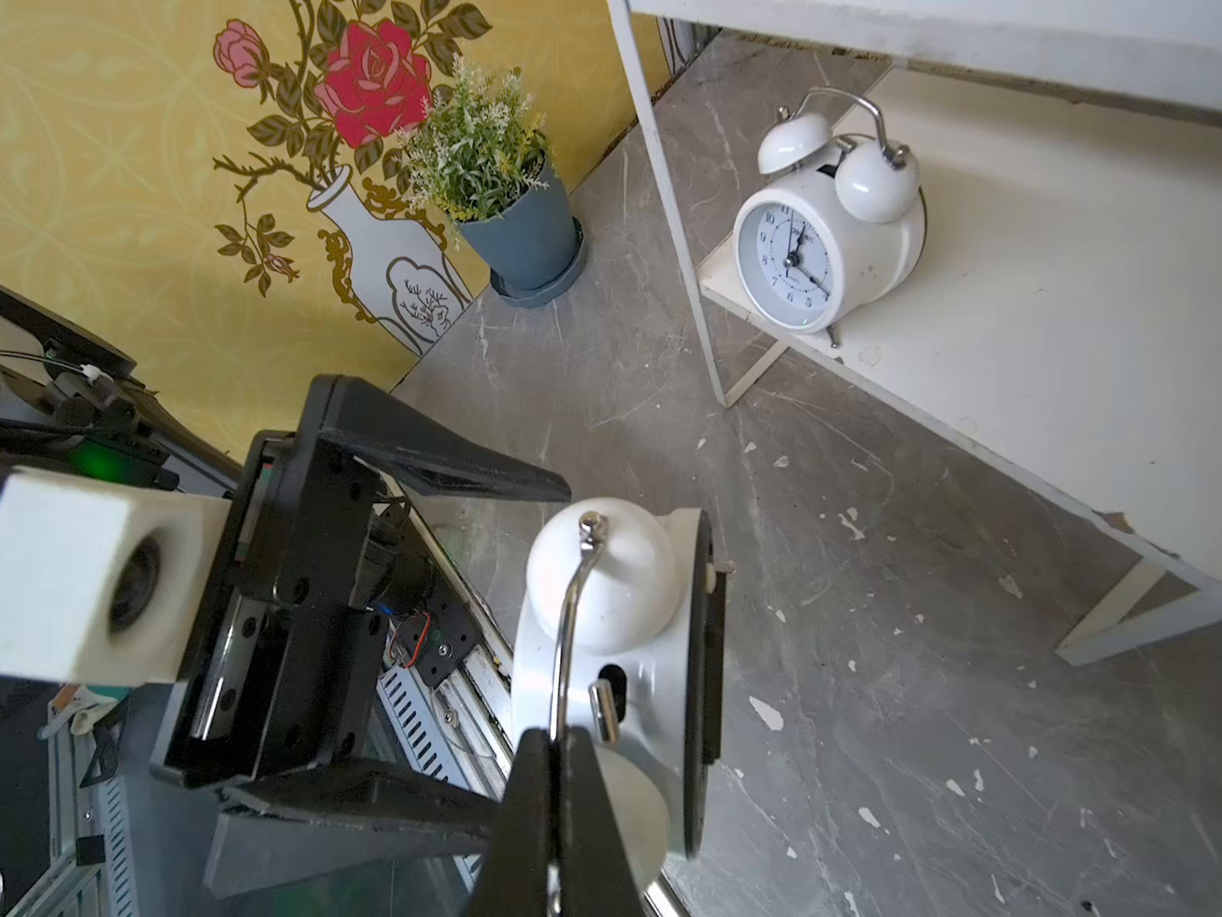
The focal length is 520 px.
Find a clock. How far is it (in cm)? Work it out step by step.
Location: (831, 231)
Edges: (758, 191), (923, 245)
Size in the image = √((923 - 758)² + (245 - 191)²) = 174 px
True size ≈ 8.1 cm
Distance = focal length · true size / size in the image = 520 · 8.1 / 174 = 24.2 cm
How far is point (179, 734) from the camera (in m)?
0.146
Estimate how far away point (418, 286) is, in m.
0.732
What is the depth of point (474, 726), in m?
0.456
